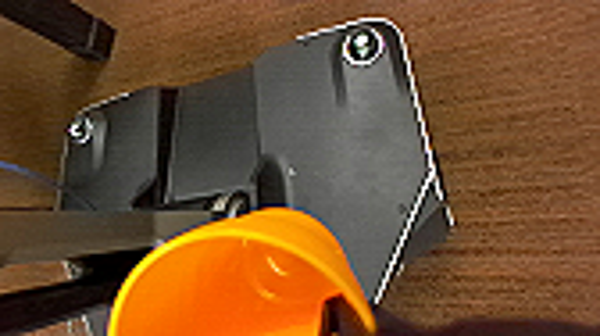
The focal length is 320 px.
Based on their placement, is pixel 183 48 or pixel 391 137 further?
pixel 183 48

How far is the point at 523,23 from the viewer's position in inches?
23.94

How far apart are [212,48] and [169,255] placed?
31.64 inches

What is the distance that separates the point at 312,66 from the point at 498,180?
0.372m

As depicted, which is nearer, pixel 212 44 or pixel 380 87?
pixel 380 87

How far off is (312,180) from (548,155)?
43.9 cm

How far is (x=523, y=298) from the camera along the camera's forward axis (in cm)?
52.9

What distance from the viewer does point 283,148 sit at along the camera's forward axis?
46.6 cm

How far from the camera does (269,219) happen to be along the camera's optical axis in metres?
0.139

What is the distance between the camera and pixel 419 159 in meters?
0.407

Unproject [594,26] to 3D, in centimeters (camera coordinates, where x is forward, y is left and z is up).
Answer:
(58.3, -53.5, 25.6)

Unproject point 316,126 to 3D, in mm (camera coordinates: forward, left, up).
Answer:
(460, -24, 58)

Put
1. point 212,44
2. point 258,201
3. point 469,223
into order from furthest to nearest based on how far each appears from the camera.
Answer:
point 212,44
point 469,223
point 258,201

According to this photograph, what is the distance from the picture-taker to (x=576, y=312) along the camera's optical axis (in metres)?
0.529

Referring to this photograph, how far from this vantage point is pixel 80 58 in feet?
3.068

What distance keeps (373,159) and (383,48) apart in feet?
0.532

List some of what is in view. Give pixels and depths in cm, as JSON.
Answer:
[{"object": "orange cup-like bowl", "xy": [237, 277], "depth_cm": 16.4}]

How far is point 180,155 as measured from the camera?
22.59 inches
